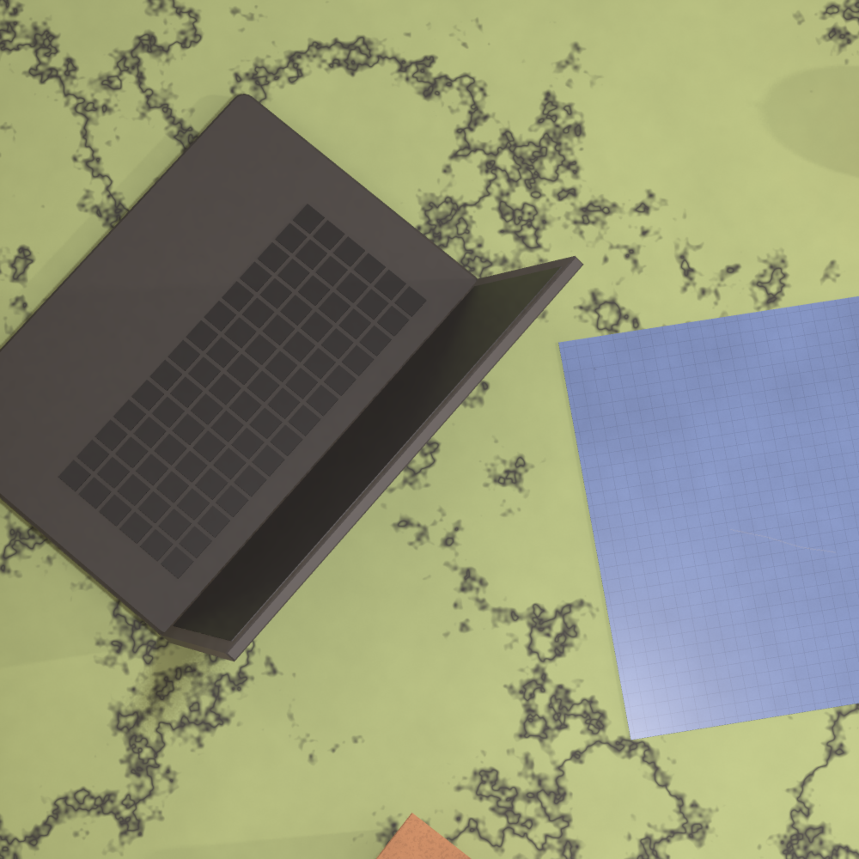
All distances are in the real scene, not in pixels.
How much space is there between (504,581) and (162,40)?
0.471 metres

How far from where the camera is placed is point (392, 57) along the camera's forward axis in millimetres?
2009

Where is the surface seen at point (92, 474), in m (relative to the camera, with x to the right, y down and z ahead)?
(-0.233, 0.031, 1.914)

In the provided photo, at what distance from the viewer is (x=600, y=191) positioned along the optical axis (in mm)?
1984

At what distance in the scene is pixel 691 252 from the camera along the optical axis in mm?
1972

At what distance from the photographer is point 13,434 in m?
1.921

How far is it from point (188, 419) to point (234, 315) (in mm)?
82

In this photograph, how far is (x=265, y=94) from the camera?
2.001m

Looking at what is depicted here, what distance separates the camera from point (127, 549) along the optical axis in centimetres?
190.1

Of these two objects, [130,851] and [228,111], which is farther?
[228,111]

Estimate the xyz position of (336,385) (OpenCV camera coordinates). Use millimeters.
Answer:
(-65, -31, 1931)

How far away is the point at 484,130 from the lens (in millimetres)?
1995

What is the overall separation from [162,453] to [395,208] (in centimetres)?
24.5

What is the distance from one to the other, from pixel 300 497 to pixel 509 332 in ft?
0.697

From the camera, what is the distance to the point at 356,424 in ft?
6.233
